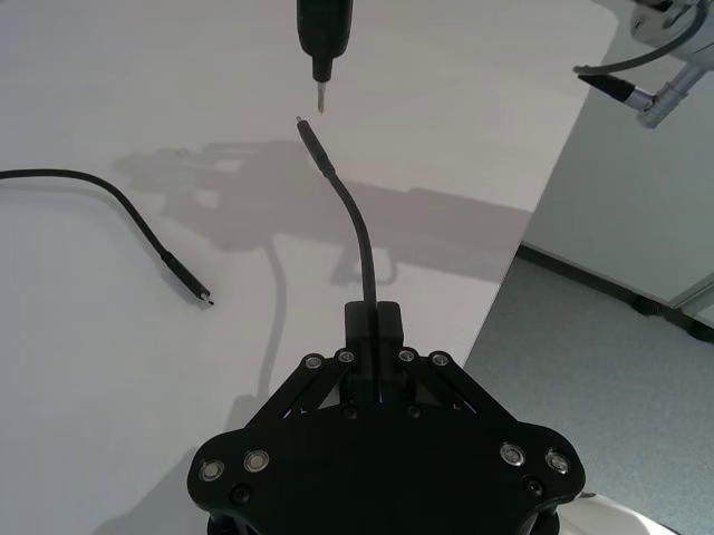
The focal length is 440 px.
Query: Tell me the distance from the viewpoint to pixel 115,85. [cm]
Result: 35.0
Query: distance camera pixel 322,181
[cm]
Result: 30.8
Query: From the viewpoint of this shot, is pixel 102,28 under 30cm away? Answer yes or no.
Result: no
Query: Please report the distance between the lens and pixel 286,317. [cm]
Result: 25.4
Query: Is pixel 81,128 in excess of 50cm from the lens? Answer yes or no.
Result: no
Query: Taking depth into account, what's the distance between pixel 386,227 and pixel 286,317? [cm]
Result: 8.9
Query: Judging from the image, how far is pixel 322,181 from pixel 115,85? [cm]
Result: 19.6
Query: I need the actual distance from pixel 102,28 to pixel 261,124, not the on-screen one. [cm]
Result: 19.7
